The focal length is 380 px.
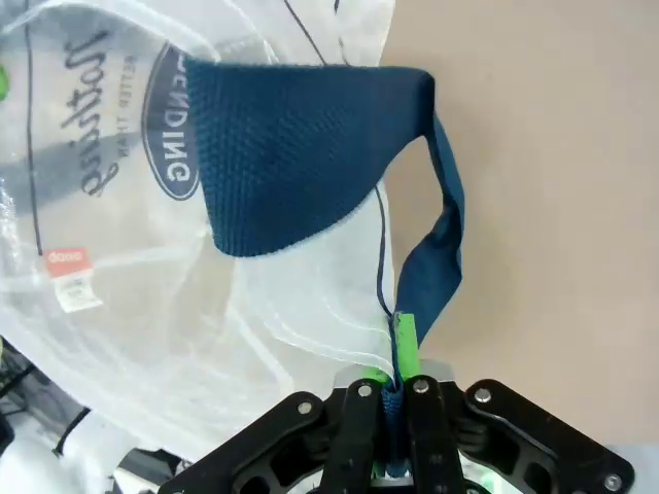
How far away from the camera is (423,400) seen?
8.7 centimetres

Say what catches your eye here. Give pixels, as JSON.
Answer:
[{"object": "strap", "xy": [300, 154]}]

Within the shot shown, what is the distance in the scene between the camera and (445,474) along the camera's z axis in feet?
0.211

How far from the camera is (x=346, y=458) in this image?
73 mm

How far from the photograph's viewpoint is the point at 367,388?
0.316 feet

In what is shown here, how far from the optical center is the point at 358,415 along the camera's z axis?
86 millimetres

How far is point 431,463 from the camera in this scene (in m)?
0.068

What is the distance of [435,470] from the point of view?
0.216 feet
